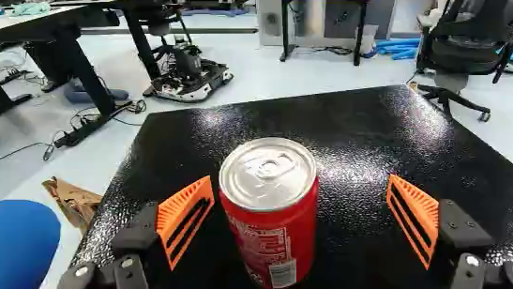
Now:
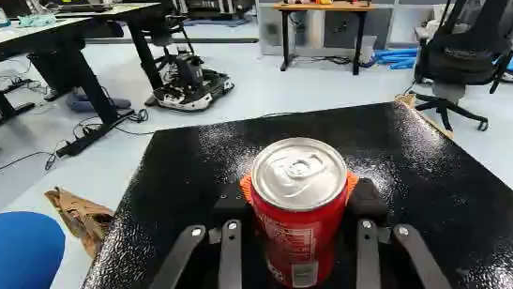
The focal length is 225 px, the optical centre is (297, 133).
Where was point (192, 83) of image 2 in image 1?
[190, 73]
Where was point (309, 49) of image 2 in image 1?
[310, 39]
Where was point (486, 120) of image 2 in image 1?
[488, 111]
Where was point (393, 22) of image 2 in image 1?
[395, 11]
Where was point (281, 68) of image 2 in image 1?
[281, 59]
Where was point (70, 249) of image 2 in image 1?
[67, 237]
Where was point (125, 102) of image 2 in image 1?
[122, 93]
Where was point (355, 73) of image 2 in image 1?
[356, 64]
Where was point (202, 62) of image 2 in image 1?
[200, 52]
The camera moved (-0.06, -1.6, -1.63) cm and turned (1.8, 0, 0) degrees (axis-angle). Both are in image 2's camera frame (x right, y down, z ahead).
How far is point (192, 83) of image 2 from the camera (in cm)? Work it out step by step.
In image 1: (190, 73)
Lens distortion: small
Corrected for the turn = (190, 73) rotated by (-1.8, 0, 0) degrees = (191, 81)
Shift in y = 81 − 83 = -2 px, too small to triangulate
Depth by eye ≈ 202.8 cm
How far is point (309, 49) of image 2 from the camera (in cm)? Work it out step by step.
In image 1: (310, 39)
Lens distortion: small
Corrected for the turn = (310, 39) rotated by (-1.8, 0, 0) degrees = (310, 47)
Shift in y = 47 − 49 = -2 px, too small to triangulate
Depth by eye ≈ 297.1 cm
